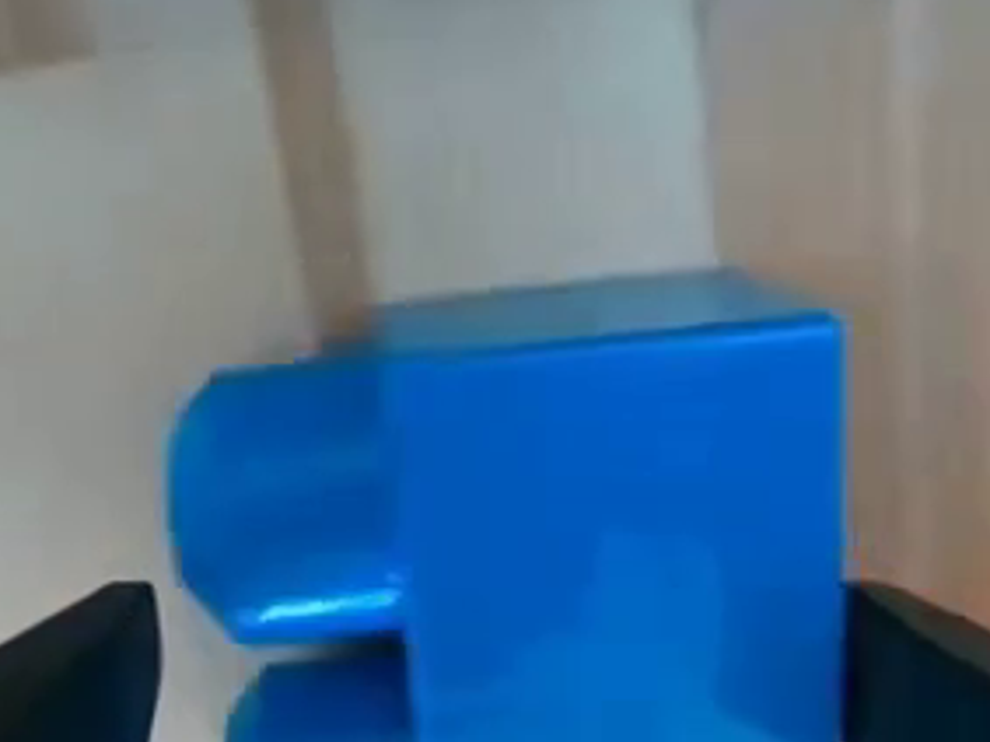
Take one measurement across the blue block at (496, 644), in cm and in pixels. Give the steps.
Physical size ≈ 5.8 cm
Edges: (270, 666), (841, 612)
Size in pixels = √((841 − 270)² + (666 − 612)²) = 574 px
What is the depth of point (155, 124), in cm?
11.4
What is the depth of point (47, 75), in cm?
11.2
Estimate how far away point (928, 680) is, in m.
0.09
